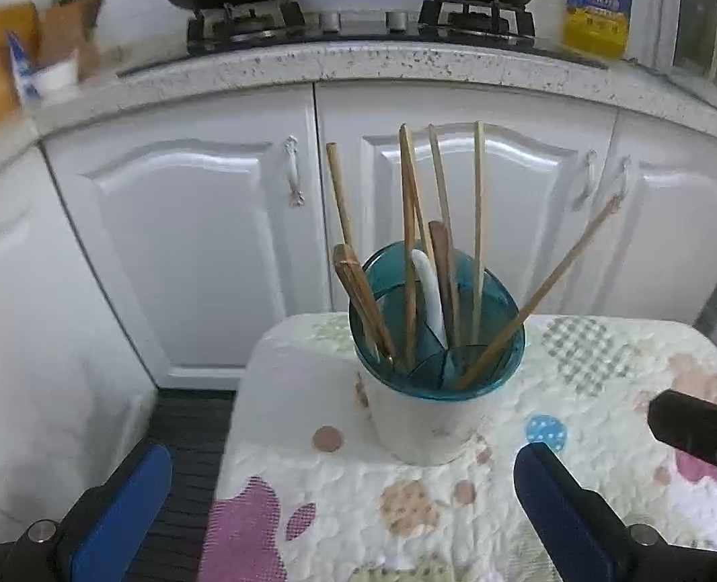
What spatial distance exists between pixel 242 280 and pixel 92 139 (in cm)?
36.0

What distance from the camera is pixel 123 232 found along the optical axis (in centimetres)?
63.2

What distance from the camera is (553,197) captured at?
0.60m

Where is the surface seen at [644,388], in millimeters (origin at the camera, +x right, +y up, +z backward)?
(314, -97, -367)

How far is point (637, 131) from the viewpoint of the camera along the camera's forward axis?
1.682 feet

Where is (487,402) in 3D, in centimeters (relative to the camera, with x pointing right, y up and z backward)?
(8.4, -7.0, -25.2)

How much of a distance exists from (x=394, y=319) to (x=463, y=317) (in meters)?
0.06

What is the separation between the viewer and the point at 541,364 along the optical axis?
0.40m

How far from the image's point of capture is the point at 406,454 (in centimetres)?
30.9

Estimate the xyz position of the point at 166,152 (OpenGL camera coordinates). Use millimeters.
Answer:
(-281, 212, -547)

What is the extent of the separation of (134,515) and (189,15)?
3.801 ft

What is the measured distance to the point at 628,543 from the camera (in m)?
0.06

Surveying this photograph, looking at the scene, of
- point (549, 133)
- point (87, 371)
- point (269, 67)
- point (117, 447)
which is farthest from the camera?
point (117, 447)

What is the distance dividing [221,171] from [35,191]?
0.32m

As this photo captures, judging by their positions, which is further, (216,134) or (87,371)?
(87,371)

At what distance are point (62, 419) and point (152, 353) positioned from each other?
30.2 centimetres

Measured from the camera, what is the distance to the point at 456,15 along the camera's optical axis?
673 mm

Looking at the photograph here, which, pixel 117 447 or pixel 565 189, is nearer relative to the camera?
pixel 565 189

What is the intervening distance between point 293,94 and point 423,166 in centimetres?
20.8

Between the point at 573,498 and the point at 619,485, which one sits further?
the point at 619,485

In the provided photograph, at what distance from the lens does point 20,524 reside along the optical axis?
0.39m

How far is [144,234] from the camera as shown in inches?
25.17

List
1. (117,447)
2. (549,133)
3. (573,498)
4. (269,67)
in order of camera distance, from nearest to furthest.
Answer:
(573,498) → (269,67) → (549,133) → (117,447)
